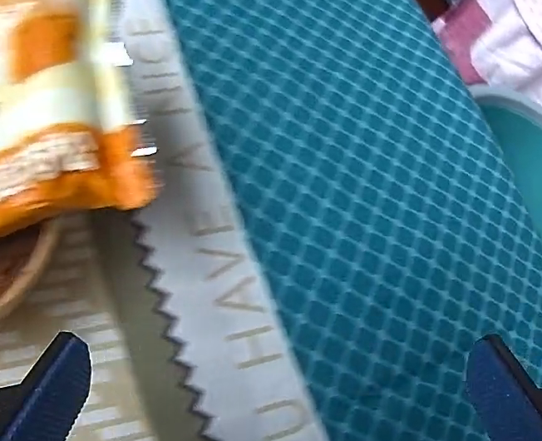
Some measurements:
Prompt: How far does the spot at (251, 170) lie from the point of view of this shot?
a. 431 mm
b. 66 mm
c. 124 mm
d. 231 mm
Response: d. 231 mm

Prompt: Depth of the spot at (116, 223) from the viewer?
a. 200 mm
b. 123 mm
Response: a. 200 mm

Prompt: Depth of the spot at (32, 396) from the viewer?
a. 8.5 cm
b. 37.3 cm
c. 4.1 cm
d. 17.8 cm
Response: a. 8.5 cm

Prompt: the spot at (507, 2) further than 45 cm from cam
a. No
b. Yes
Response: b. Yes

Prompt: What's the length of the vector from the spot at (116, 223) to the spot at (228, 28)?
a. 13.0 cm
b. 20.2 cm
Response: a. 13.0 cm

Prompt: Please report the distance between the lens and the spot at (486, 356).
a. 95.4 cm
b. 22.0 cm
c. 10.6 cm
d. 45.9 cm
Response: c. 10.6 cm

